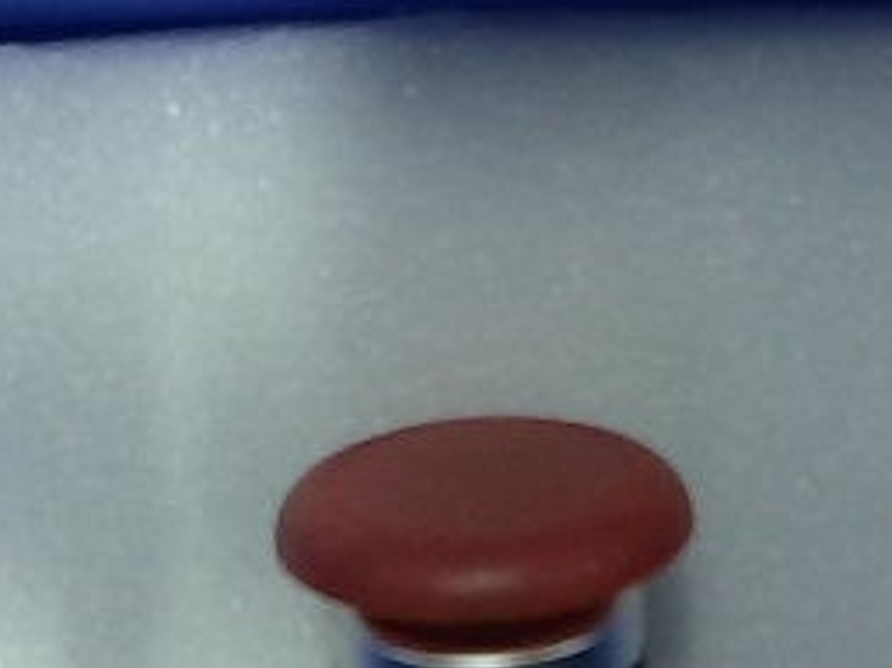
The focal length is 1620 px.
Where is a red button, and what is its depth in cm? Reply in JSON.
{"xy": [487, 540], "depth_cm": 14.0}
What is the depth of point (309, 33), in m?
0.16
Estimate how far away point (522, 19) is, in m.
0.16
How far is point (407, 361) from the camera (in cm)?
16.9
